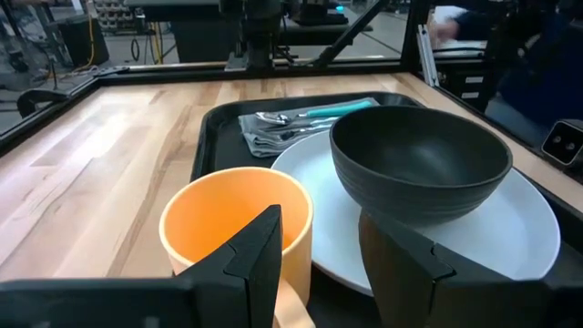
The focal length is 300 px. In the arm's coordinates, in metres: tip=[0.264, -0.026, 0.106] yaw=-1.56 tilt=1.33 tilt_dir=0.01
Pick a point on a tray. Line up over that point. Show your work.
Tray: pixel (341, 308)
Going straight down, the gripper lands: below the image
Error right in the image ≈ 0.023 m
Error up in the image ≈ 0.046 m
Image right, in the arm's axes = (cos(yaw), sin(yaw)) = (cos(-1.56), sin(-1.56)) = (0.011, -1.000)
Image up, in the arm's axes = (-sin(yaw), cos(yaw)) = (1.000, 0.011)
Move = error right · image right + error up · image up = 0.023 · (0.011, -1.000) + 0.046 · (1.000, 0.011) = (0.046, -0.022) m
Target = tip + move = (0.264, -0.026) + (0.046, -0.022) = (0.310, -0.048) m
Distance to move = √(0.046² + (-0.022)²) = 0.051 m
Lined up before moving (within 0.02 m)? 0.051 ≥ 0.02, so no
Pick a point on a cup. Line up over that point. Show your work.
Cup: pixel (217, 204)
Going straight down, the gripper lands: below the image
Error right in the image ≈ -0.063 m
Error up in the image ≈ 0.072 m
Image right, in the arm's axes = (cos(yaw), sin(yaw)) = (cos(-1.56), sin(-1.56)) = (0.011, -1.000)
Image up, in the arm's axes = (-sin(yaw), cos(yaw)) = (1.000, 0.011)
Move = error right · image right + error up · image up = -0.063 · (0.011, -1.000) + 0.072 · (1.000, 0.011) = (0.071, 0.064) m
Target = tip + move = (0.264, -0.026) + (0.071, 0.064) = (0.335, 0.038) m
Distance to move = √(0.071² + 0.064²) = 0.096 m
Lined up before moving (within 0.02 m)? 0.096 ≥ 0.02, so no
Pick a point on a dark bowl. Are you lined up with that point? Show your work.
Dark bowl: pixel (424, 163)
Going straight down, the gripper lands: below the image
Error right in the image ≈ 0.129 m
Error up in the image ≈ 0.190 m
Image right, in the arm's axes = (cos(yaw), sin(yaw)) = (cos(-1.56), sin(-1.56)) = (0.011, -1.000)
Image up, in the arm's axes = (-sin(yaw), cos(yaw)) = (1.000, 0.011)
Move = error right · image right + error up · image up = 0.129 · (0.011, -1.000) + 0.190 · (1.000, 0.011) = (0.191, -0.127) m
Target = tip + move = (0.264, -0.026) + (0.191, -0.127) = (0.455, -0.153) m
Distance to move = √(0.191² + (-0.127)²) = 0.229 m
Lined up (within 0.02 m)? 0.229 ≥ 0.02, so no
